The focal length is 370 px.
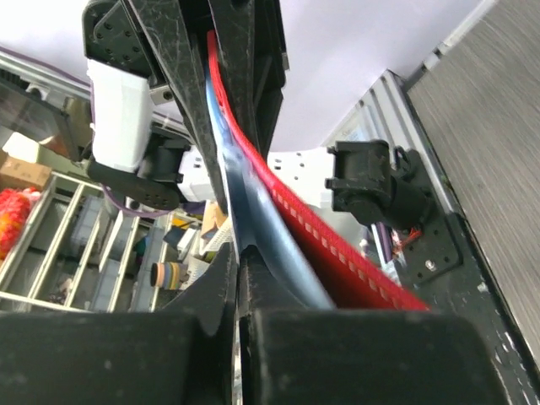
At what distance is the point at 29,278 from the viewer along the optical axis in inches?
132.82

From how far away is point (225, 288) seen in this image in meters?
0.093

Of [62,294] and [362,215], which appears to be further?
[62,294]

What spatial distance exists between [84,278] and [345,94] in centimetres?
357.4

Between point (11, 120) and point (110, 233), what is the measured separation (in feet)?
11.259

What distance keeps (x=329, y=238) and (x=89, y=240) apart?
4035 millimetres

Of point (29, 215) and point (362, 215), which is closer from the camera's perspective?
point (362, 215)

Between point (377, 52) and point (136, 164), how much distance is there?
47.8 cm

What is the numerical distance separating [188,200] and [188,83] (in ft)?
1.130

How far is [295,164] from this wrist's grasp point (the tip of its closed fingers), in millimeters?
305

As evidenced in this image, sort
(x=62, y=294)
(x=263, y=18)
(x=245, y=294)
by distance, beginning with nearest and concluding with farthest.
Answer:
(x=245, y=294) < (x=263, y=18) < (x=62, y=294)

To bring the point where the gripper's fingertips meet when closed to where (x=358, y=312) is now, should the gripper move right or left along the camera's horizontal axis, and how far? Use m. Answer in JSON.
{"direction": "right", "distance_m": 0.021}

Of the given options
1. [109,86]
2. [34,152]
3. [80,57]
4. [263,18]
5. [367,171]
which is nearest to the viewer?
[263,18]

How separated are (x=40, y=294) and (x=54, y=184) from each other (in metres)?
1.209

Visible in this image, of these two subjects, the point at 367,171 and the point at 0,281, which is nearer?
the point at 367,171

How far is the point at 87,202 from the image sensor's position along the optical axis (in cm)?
391.5

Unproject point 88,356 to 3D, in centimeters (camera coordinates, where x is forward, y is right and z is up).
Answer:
(3.0, -1.6, -1.3)

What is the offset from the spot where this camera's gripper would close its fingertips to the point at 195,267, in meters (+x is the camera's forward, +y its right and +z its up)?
(3.465, -0.739, -0.637)

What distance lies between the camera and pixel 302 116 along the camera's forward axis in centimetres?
76.4

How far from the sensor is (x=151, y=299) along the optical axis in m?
3.654

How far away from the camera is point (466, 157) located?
471mm

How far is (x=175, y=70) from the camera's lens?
0.146 meters

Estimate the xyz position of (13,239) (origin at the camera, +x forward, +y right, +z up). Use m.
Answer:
(3.266, -2.424, -0.347)

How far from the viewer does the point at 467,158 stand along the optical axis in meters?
0.469

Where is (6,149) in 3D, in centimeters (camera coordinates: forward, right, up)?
(369.6, -282.2, 56.6)

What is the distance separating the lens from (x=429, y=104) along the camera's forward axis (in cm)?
56.2

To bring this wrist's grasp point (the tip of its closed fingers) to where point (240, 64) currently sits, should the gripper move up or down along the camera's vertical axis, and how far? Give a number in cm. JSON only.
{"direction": "up", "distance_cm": 7.4}
